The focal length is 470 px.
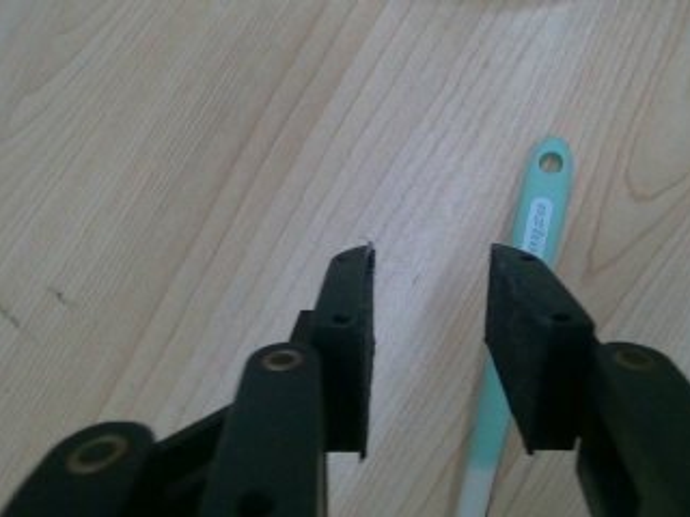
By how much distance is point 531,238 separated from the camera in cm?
14.6

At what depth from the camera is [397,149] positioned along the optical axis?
0.166m

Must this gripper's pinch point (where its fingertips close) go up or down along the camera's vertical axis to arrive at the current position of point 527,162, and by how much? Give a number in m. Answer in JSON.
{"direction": "up", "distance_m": 0.040}

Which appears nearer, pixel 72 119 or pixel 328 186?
pixel 328 186

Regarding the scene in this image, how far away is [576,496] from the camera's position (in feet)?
0.468

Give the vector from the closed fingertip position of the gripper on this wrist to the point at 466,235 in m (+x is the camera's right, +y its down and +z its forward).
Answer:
(0.023, -0.015, 0.045)

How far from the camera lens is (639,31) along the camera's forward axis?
0.146m

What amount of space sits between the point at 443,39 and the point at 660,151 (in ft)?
0.271

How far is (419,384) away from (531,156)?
86mm

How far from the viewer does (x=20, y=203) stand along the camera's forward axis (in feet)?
0.678

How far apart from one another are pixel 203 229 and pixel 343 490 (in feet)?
0.354

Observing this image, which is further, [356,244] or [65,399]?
[65,399]

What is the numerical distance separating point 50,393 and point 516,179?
197mm

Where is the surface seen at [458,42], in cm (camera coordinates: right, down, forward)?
(4.0, -7.7, 16.2)

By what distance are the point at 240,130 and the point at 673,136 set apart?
0.497ft

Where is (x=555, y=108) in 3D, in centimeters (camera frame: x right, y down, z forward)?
(7.1, -5.1, 15.2)

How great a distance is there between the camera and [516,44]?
0.157m

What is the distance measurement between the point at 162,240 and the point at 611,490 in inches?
6.70

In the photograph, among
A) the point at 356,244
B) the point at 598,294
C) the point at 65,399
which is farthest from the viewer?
the point at 65,399

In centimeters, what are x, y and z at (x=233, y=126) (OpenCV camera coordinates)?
(-4.2, -5.1, 18.3)

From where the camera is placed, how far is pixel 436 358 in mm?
157

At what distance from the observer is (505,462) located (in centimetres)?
14.9

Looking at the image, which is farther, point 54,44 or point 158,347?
point 54,44

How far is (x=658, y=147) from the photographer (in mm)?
143

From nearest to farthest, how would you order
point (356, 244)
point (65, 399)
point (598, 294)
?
point (598, 294) < point (356, 244) < point (65, 399)

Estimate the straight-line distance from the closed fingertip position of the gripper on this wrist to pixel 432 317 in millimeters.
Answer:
49

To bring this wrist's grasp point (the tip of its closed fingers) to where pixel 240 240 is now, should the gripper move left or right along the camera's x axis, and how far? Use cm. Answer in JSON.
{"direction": "left", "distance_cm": 5.8}
